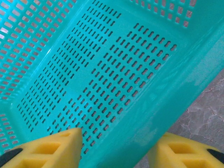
How far forward of the tool tip is the teal basket @ (x=115, y=70), along the tool axis? A rough figure will do.
Answer: 11 cm
